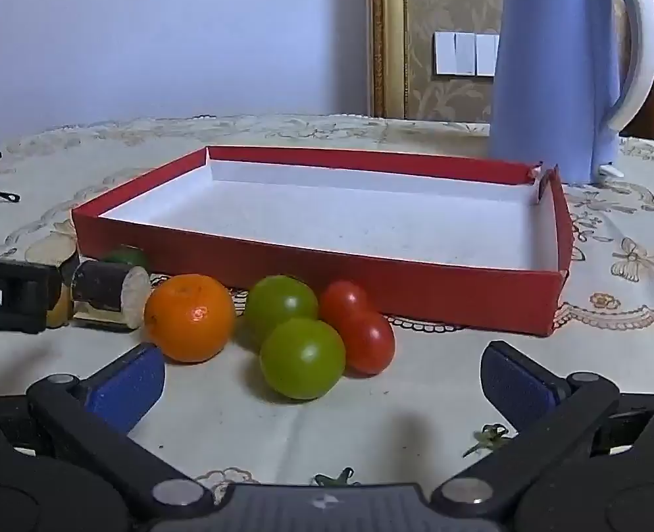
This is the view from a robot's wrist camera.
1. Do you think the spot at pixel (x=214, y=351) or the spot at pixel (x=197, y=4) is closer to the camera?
The spot at pixel (x=214, y=351) is in front.
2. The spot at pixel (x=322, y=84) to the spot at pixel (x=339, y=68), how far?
Around 2.1 inches, point to point.
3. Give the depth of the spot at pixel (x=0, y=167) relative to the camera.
23.7 inches.
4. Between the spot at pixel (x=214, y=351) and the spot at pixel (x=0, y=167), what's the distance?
About 23.6 inches apart.
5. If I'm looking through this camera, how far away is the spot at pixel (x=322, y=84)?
41.5 inches.
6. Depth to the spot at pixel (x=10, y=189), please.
Looks like 19.5 inches.
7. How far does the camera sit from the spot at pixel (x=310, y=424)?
About 7.3 inches from the camera.
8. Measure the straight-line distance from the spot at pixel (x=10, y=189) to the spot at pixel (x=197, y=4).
~27.3 inches
